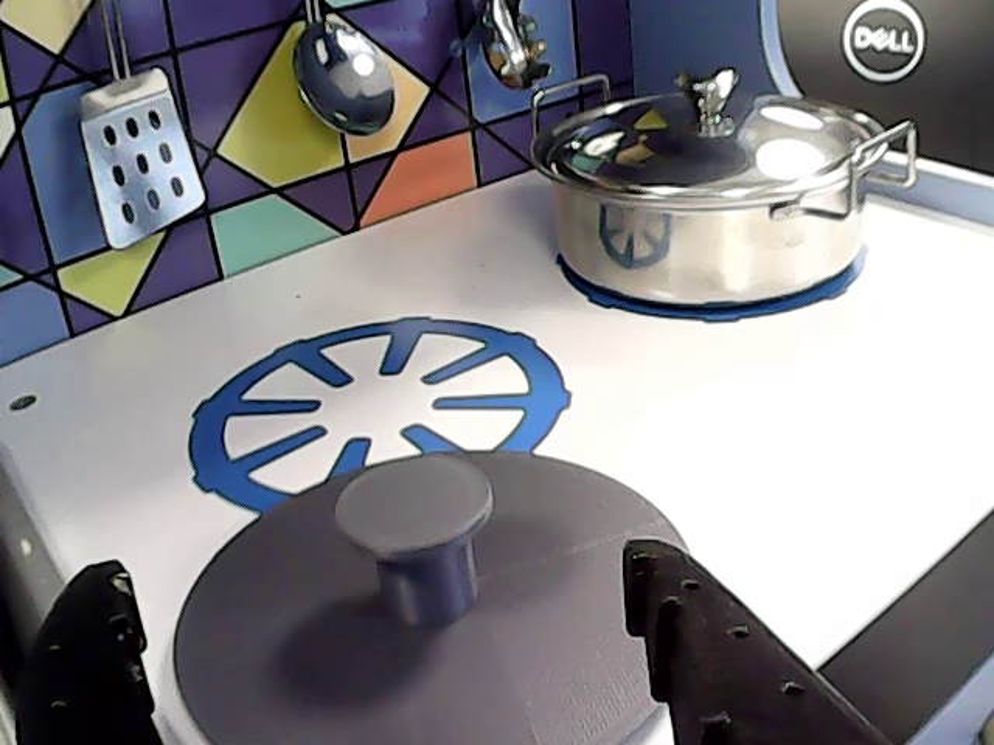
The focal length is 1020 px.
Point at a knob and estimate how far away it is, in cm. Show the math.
Location: (415, 528)
Endpoints: (387, 464), (476, 595)
Apparent size = sqrt((476 - 387)^2 + (595 - 464)^2) = 158 px
Real size ≈ 2.9 cm
Depth = focal length * real size / apparent size = 1020 * 2.9 / 158 = 18.7 cm
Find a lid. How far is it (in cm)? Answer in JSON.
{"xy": [311, 652], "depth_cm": 17.9}
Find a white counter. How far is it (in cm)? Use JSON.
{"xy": [746, 419], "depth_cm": 24.1}
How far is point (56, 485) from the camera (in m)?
0.246
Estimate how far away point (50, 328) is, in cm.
33.3
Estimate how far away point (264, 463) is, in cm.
24.4
